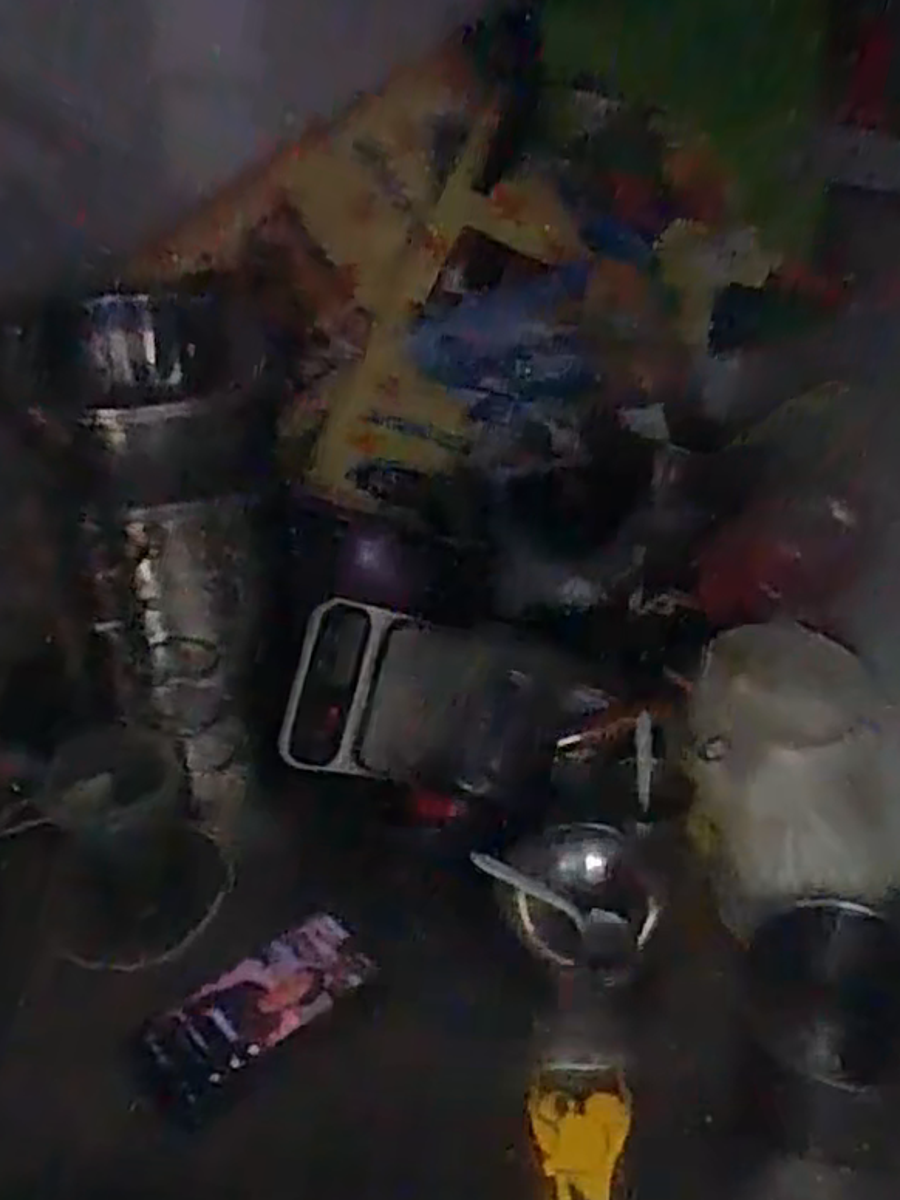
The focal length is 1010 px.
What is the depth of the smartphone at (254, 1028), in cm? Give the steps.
Opposite edges: (148, 1088), (349, 929)
True span across the line of sight ≈ 16.8 cm
Apparent span = √((349 − 148)² + (1088 − 929)²) = 256 px
Distance = focal length × true span / apparent span = 1010 × 16.8 / 256 = 66.3 cm
